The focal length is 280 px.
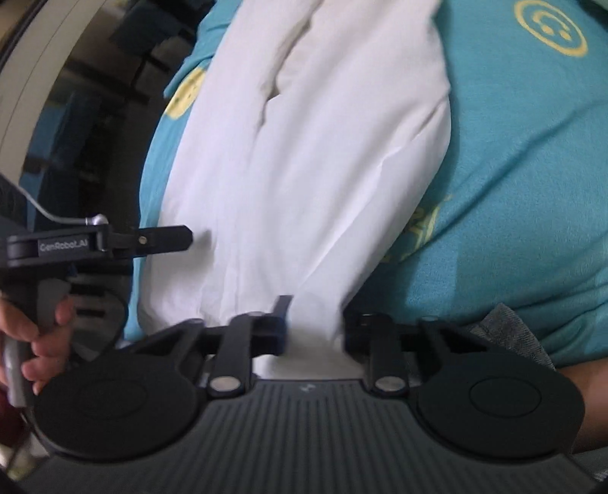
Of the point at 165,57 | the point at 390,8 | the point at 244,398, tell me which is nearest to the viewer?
the point at 244,398

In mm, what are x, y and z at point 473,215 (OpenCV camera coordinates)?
(93, -13, 141)

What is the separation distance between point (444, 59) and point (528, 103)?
6.9cm

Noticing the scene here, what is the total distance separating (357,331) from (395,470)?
0.062 m

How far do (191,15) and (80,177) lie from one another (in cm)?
121.3

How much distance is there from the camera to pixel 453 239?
145 mm

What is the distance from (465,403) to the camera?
4.4cm

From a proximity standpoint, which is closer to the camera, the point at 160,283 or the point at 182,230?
the point at 182,230

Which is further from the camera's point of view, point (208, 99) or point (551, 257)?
point (208, 99)

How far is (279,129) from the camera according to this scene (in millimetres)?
186

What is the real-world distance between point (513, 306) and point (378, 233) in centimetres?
9.1

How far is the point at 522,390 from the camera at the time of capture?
4.3cm

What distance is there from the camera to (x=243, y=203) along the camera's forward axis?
200 mm

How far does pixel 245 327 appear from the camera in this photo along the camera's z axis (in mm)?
87

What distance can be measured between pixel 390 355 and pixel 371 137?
124mm

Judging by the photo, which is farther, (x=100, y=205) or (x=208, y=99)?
(x=100, y=205)

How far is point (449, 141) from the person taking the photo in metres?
0.153

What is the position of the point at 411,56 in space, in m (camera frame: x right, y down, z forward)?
(0.067, -0.121, 0.149)

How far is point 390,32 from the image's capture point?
157mm

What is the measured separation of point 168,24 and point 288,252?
1.262 meters

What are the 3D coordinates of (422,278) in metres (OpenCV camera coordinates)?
(0.064, 0.022, 0.151)

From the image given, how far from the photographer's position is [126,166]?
1.243m

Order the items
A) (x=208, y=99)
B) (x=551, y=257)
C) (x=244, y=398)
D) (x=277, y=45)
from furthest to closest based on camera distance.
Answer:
(x=208, y=99) → (x=277, y=45) → (x=551, y=257) → (x=244, y=398)
